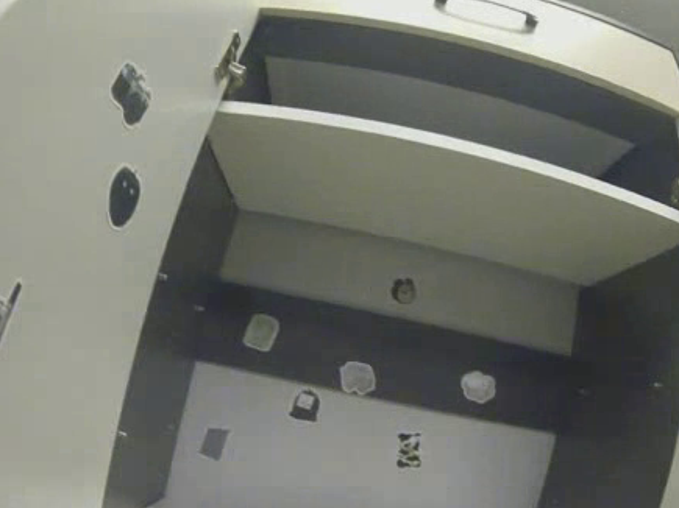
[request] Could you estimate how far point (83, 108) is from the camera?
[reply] 22.2cm.
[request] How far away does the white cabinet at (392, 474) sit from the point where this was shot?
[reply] 54.3cm.
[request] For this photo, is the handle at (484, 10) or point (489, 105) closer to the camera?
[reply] The handle at (484, 10).
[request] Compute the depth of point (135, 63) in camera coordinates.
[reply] 26.2cm.
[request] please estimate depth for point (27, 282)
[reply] 19.9cm.
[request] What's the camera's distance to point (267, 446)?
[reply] 54.9cm.
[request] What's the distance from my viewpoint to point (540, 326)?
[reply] 61.9cm.
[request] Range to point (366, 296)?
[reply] 62.0cm.
